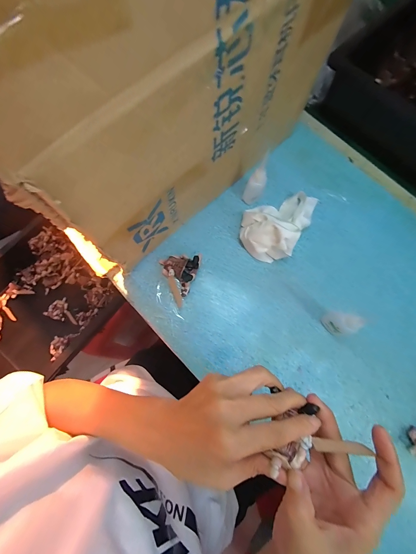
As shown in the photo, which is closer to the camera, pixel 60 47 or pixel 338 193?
pixel 60 47

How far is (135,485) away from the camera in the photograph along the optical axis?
9.47 inches

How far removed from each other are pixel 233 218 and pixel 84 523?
1.210 feet

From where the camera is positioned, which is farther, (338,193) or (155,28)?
(338,193)

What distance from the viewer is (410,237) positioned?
0.371 metres

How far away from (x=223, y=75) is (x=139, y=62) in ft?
0.274

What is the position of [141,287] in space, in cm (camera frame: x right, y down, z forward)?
(-9.8, 1.5, 35.6)

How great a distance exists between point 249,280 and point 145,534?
0.285 m

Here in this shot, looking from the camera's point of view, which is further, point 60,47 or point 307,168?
point 307,168

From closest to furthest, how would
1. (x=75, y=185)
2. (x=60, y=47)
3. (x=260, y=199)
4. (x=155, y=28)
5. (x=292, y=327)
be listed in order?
(x=60, y=47) → (x=155, y=28) → (x=75, y=185) → (x=292, y=327) → (x=260, y=199)

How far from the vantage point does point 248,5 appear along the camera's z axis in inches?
6.59

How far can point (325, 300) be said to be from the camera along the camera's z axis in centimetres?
34.9

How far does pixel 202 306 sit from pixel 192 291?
1.05 inches

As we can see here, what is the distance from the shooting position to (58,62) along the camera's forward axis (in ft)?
0.383

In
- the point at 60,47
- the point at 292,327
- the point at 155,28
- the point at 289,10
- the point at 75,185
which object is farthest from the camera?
the point at 292,327

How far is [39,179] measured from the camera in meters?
0.147

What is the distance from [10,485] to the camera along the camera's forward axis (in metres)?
0.173

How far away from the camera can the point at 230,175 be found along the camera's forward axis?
14.28 inches

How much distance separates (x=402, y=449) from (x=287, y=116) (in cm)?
47.4

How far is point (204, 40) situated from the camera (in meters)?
0.162

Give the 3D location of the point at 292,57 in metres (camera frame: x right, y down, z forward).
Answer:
(0.086, -0.224, 0.247)

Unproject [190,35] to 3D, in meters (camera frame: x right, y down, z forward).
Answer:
(-0.011, -0.151, 0.152)

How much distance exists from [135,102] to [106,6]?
1.85 inches
